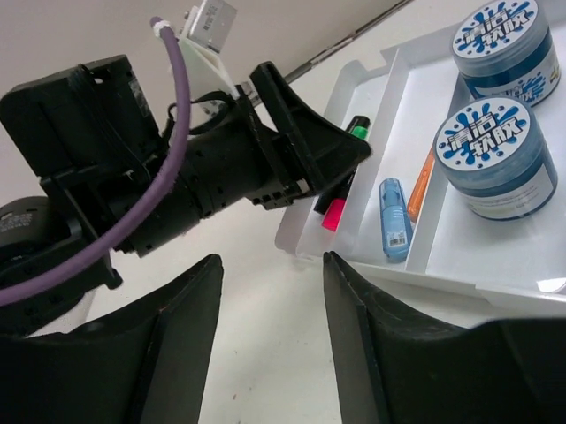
the tray @ (460, 230) depth from viewpoint (inches) = 11.3
the pink marker @ (334, 214) depth from viewpoint (inches) = 14.6
the point at (358, 309) depth from viewpoint (inches) = 3.3
the bare desk @ (265, 353) depth from viewpoint (inches) = 14.7
the point at (314, 346) depth from viewpoint (inches) = 13.2
the point at (459, 60) depth from viewpoint (inches) = 11.0
depth reading for the point at (102, 307) (inches) = 28.9
the point at (460, 157) range from camera (inches) = 9.3
